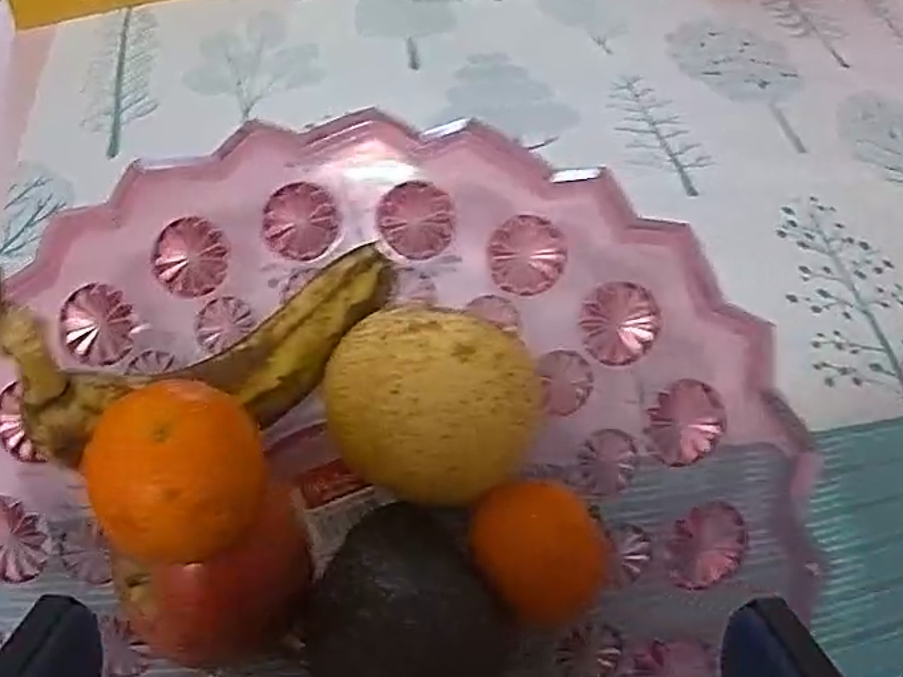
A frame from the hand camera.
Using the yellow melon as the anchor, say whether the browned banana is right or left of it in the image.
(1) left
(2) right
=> (1) left
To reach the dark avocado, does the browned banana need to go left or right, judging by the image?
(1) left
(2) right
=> (2) right
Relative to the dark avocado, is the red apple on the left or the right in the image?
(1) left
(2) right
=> (1) left
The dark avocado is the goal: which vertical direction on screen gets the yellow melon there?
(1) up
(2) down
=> (2) down
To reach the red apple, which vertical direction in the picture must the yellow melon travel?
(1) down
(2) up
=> (1) down
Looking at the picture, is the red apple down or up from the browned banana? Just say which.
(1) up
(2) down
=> (2) down
